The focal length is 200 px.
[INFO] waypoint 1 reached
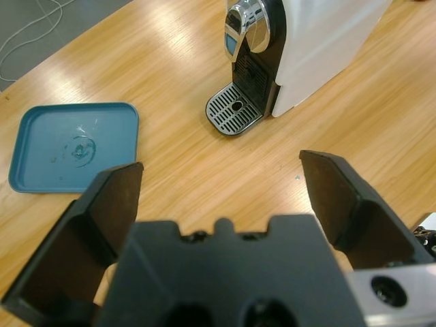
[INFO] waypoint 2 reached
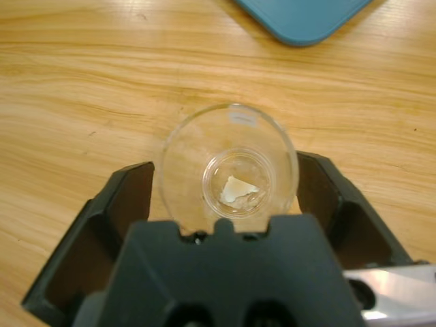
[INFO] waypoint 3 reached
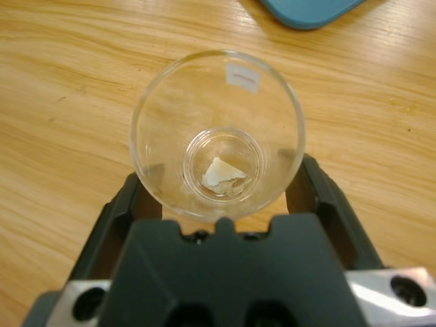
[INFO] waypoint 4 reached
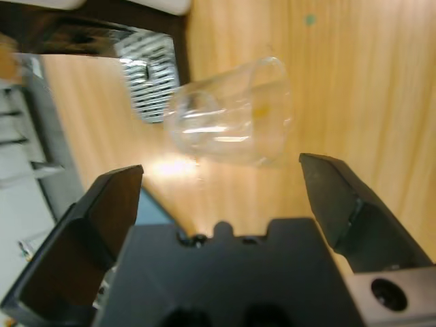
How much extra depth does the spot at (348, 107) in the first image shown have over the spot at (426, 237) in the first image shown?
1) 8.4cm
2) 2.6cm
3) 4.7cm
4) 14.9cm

1

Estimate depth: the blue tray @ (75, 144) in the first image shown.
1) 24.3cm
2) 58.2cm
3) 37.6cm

3

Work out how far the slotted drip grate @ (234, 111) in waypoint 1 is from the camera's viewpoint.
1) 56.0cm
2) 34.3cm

2

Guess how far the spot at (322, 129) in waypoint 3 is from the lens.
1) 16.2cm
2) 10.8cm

1

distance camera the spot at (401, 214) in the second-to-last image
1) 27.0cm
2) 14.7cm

2

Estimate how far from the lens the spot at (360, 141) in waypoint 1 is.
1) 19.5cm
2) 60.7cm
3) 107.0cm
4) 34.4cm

4

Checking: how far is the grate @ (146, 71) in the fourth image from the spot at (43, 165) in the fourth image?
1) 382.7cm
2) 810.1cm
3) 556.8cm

1

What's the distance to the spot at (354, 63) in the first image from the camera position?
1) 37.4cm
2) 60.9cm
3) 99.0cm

1

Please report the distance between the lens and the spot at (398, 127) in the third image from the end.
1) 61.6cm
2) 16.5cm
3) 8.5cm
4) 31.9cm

2

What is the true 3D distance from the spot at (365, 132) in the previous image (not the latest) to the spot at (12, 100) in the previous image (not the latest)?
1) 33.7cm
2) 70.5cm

1

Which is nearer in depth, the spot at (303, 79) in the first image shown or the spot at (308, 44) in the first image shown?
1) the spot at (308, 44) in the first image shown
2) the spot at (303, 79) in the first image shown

1

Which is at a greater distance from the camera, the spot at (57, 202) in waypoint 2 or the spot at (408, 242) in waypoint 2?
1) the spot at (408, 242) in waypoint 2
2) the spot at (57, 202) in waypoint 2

2

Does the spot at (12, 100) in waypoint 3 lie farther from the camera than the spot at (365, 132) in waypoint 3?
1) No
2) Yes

2

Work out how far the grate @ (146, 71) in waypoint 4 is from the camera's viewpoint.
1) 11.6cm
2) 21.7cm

2

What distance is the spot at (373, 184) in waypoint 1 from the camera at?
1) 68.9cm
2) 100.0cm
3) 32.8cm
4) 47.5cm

3

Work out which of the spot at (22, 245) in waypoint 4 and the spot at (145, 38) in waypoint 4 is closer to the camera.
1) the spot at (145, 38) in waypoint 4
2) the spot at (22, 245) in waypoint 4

1

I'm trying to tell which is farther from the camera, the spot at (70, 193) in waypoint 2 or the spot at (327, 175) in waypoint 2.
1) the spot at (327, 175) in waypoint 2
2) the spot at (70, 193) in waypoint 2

2

